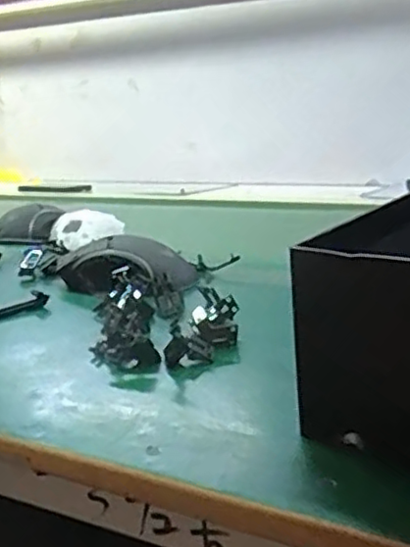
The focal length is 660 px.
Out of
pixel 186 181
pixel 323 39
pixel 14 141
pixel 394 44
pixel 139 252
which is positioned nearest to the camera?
pixel 139 252

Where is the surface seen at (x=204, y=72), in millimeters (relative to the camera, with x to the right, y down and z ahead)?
(-1, -418, 1356)

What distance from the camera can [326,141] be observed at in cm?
121.6

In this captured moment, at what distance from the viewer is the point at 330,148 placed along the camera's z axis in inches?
47.73

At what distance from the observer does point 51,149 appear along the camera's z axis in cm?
145.3

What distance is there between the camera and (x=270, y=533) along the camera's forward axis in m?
0.25

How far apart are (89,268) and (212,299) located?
0.433 feet

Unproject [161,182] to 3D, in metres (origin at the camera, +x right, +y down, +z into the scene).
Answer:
(-0.090, -0.187, 1.350)

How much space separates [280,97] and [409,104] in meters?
0.32

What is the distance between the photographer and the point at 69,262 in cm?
54.1

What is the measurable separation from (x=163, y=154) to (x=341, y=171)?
1.259 ft

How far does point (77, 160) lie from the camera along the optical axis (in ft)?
4.67

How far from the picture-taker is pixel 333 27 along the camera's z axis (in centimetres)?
118.1

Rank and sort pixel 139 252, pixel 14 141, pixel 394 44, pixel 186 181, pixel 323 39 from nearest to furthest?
1. pixel 139 252
2. pixel 394 44
3. pixel 323 39
4. pixel 186 181
5. pixel 14 141

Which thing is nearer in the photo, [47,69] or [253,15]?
[253,15]

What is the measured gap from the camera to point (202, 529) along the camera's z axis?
0.30 meters

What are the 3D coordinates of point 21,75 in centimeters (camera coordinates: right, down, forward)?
(-40.7, -43.8, 143.7)

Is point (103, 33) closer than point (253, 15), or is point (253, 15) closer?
point (253, 15)

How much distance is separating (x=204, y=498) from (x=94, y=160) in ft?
4.00

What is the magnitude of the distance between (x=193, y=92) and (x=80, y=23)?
30.8 cm

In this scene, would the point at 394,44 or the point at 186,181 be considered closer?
the point at 394,44

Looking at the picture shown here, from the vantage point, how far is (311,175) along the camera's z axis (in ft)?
4.04

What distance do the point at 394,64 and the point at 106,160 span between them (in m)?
0.63
